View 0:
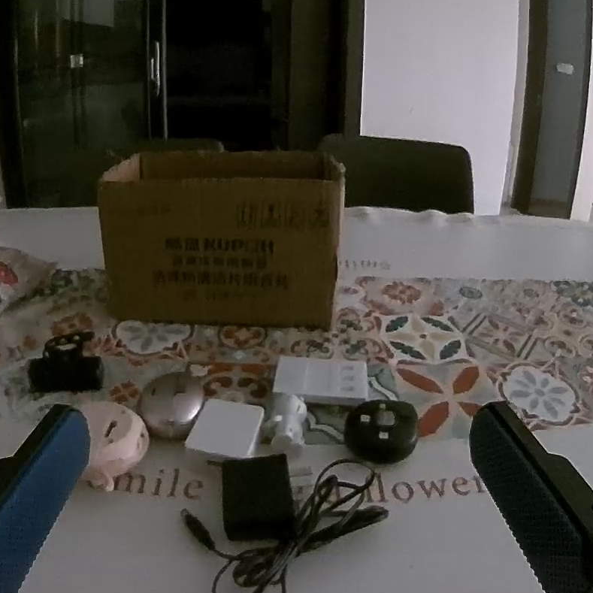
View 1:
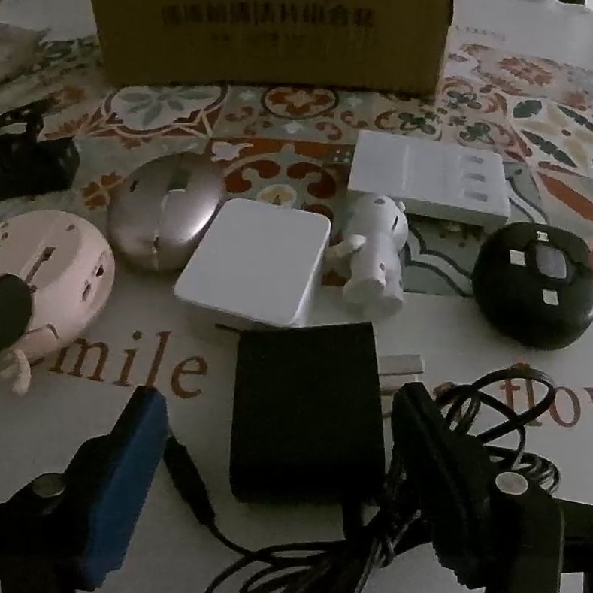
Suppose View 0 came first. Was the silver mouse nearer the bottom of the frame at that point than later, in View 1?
Yes.

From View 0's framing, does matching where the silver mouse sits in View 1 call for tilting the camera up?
No.

